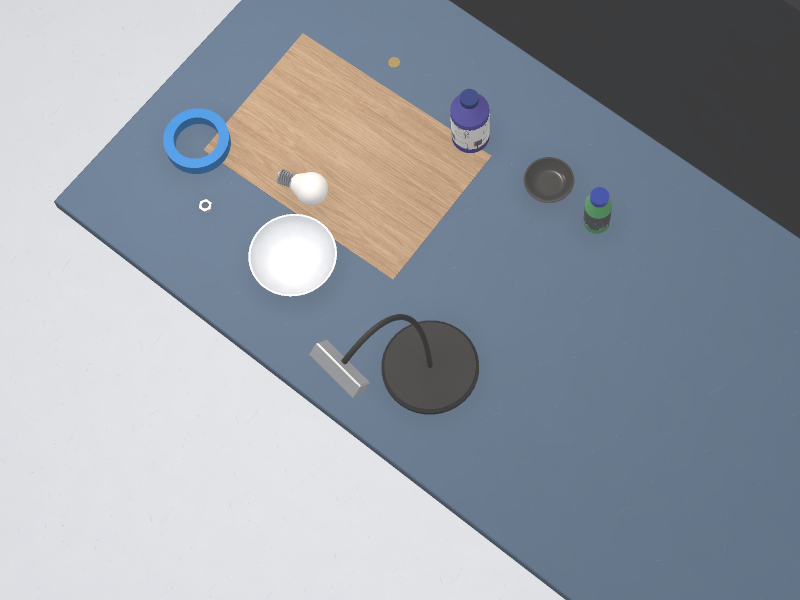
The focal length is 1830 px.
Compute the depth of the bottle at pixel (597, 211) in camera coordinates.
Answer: 2.90 metres.
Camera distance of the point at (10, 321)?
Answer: 3.76 metres.
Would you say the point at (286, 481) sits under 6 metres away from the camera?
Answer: Yes.
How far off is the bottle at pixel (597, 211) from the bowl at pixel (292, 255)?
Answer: 0.50 metres.
